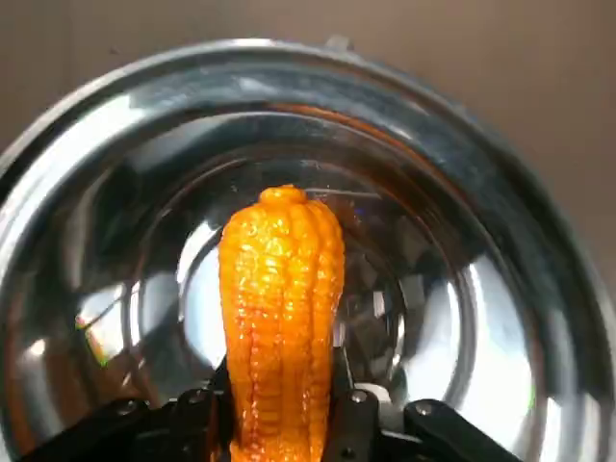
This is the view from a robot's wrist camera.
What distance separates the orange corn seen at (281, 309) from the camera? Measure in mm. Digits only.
114
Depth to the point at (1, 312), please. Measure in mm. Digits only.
155
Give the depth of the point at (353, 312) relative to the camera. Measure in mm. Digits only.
204
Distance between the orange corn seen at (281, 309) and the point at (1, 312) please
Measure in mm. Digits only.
127
